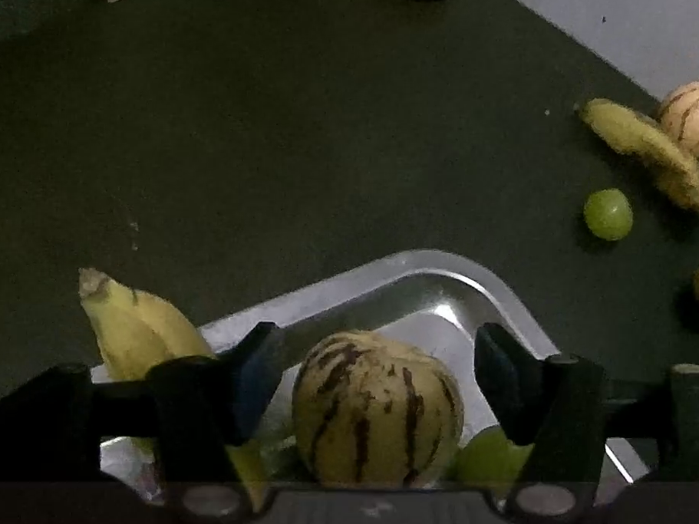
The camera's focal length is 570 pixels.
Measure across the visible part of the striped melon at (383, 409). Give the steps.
Real span ≈ 4.8 cm
Edges: (293, 409), (463, 409)
Span in the image = 463 - 293 = 170 px
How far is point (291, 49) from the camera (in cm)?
31.7
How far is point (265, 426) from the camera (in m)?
0.179
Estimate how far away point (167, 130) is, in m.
0.255
